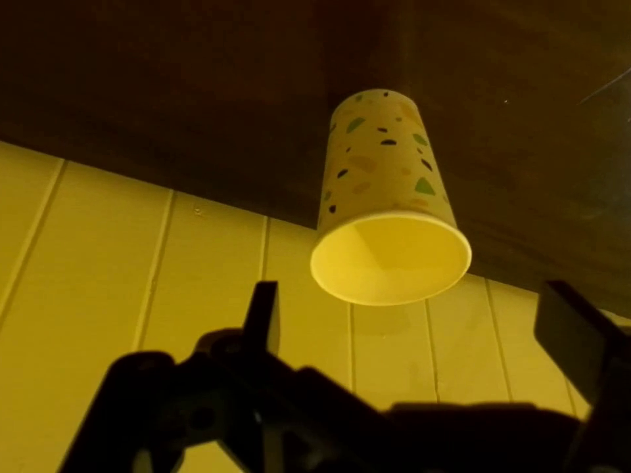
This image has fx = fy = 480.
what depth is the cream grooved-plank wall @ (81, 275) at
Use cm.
Measured from the camera, the cream grooved-plank wall @ (81, 275) is 33.9 cm away.
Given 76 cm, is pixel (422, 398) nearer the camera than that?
Yep
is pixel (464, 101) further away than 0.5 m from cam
Nope
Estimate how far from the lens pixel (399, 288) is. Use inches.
The z-distance from the camera to pixel (399, 288) is 11.7 in.
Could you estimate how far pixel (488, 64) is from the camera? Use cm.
The camera is separated from pixel (488, 64) by 27.9 cm.
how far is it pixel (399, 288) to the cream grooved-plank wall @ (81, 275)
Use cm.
The cream grooved-plank wall @ (81, 275) lies at a distance from pixel (399, 288) of about 21.9 cm.
